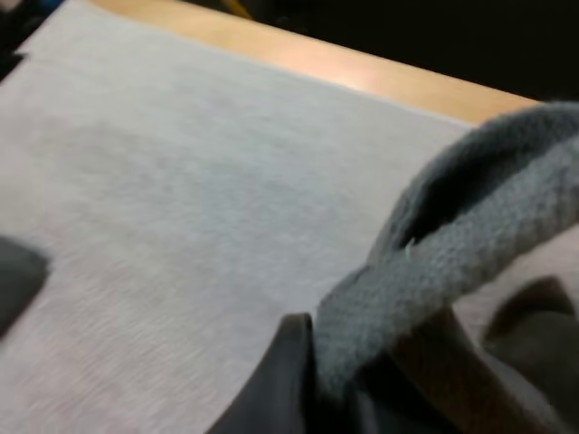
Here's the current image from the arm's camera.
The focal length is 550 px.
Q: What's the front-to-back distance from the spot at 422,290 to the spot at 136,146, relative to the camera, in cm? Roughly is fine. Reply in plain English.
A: It's 50cm deeper.
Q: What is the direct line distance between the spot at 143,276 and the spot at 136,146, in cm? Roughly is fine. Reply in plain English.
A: Approximately 16cm.
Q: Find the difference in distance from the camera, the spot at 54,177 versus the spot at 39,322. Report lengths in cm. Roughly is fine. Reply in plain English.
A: The spot at 54,177 is 8cm farther back.
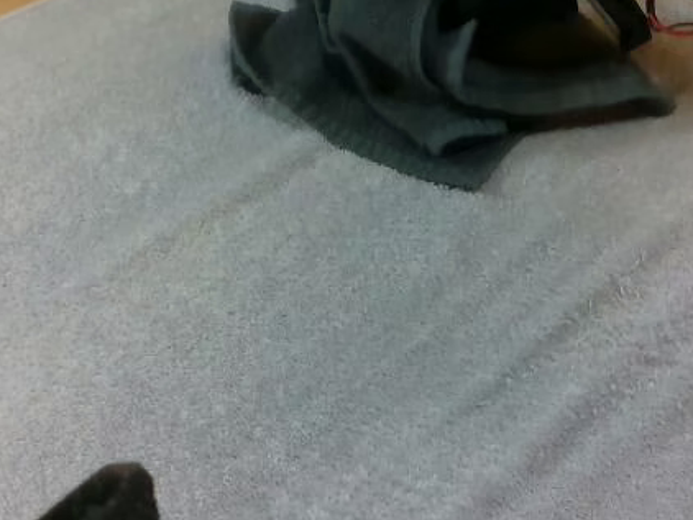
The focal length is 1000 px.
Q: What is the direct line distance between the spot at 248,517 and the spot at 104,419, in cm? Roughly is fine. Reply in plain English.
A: Approximately 8cm.
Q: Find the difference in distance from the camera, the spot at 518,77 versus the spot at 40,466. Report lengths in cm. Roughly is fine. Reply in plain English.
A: The spot at 518,77 is 15cm farther back.
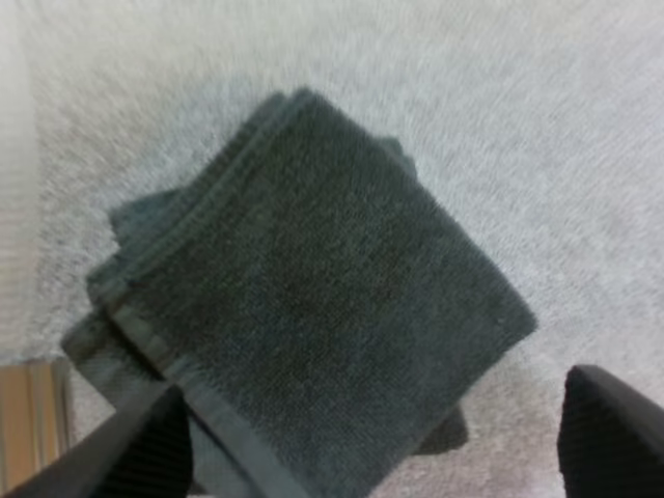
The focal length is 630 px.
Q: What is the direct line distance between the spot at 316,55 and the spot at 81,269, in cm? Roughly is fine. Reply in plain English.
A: Approximately 16cm.
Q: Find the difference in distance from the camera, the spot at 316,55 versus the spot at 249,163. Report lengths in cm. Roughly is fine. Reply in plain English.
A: The spot at 316,55 is 5cm farther back.
